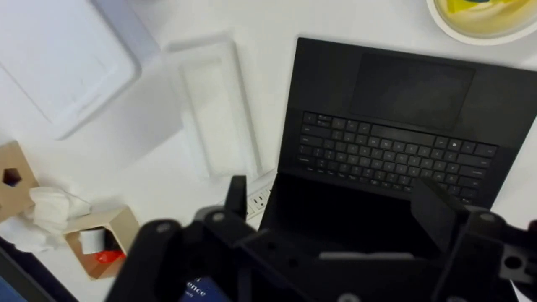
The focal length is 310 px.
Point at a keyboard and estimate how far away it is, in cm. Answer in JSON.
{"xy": [374, 154], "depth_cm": 49.4}
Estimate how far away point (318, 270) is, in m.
0.08
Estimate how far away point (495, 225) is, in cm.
11.0
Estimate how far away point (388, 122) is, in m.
0.47
